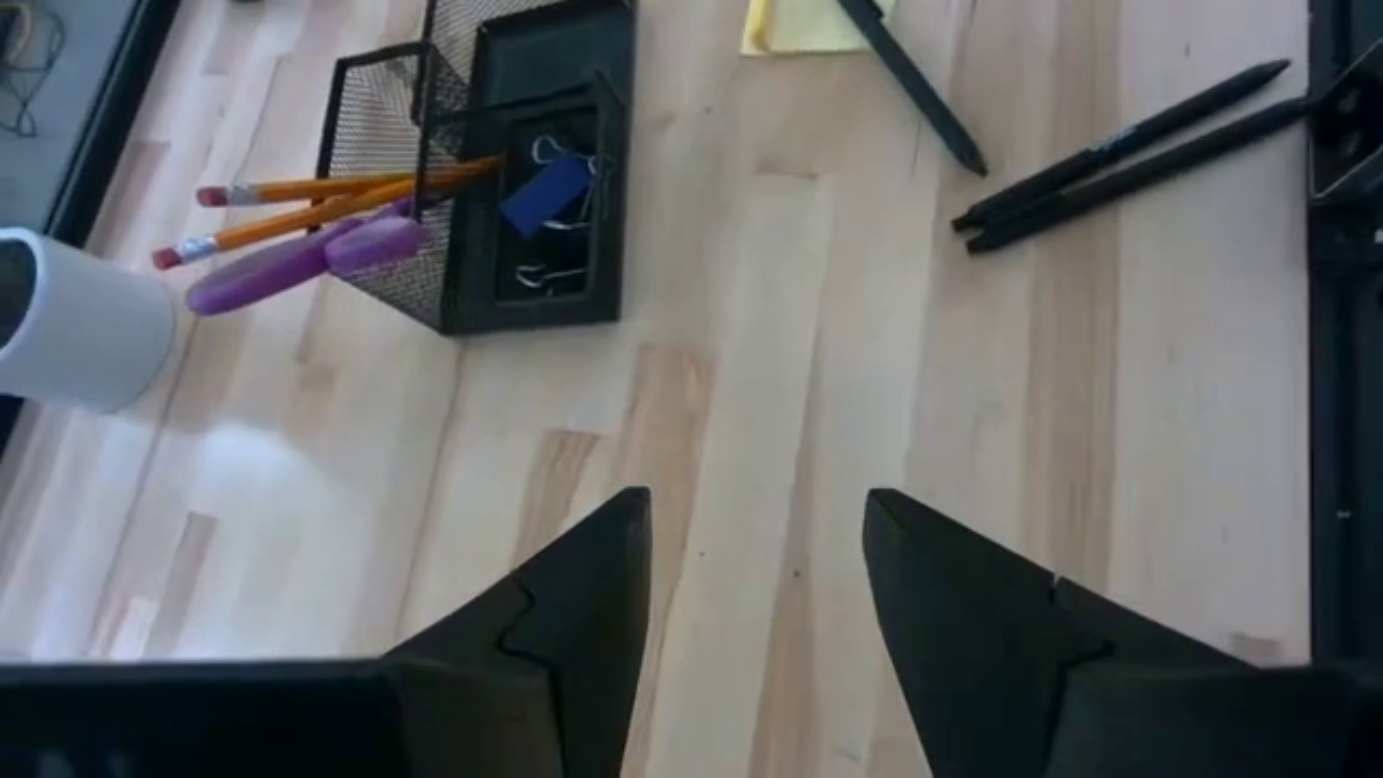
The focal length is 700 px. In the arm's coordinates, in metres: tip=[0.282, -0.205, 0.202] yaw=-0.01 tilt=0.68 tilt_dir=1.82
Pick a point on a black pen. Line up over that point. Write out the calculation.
Black pen: at (1241, 85)
Spot straight below the gripper: (821, 580)
Gap right in the picture ≈ 0.188 m
Gap up in the picture ≈ 0.198 m
Picture right, in the arm's axes = (cos(yaw), sin(yaw)) = (cos(-0.01), sin(-0.01)) = (1.000, -0.010)
Picture up, in the arm's axes = (-sin(yaw), cos(yaw)) = (0.010, 1.000)
Move = gap right * picture right + gap up * picture up = 0.188 * (1.000, -0.010) + 0.198 * (0.010, 1.000) = (0.190, 0.196) m
Goal = tip + move = (0.282, -0.205) + (0.190, 0.196) = (0.472, -0.009) m
Length of the move = sqrt(0.190^2 + 0.196^2) = 0.273 m
Already lined up (within 0.02 m)? 0.273 >= 0.02, so no
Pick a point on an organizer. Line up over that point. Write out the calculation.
Organizer: at (511, 76)
Spot straight below the gripper: (821, 580)
Gap right in the picture ≈ -0.165 m
Gap up in the picture ≈ 0.293 m
Picture right, in the arm's axes = (cos(yaw), sin(yaw)) = (cos(-0.01), sin(-0.01)) = (1.000, -0.010)
Picture up, in the arm's axes = (-sin(yaw), cos(yaw)) = (0.010, 1.000)
Move = gap right * picture right + gap up * picture up = -0.165 * (1.000, -0.010) + 0.293 * (0.010, 1.000) = (-0.162, 0.295) m
Goal = tip + move = (0.282, -0.205) + (-0.162, 0.295) = (0.120, 0.090) m
Length of the move = sqrt((-0.162)^2 + 0.295^2) = 0.337 m
Already lined up (within 0.02 m)? 0.337 >= 0.02, so no
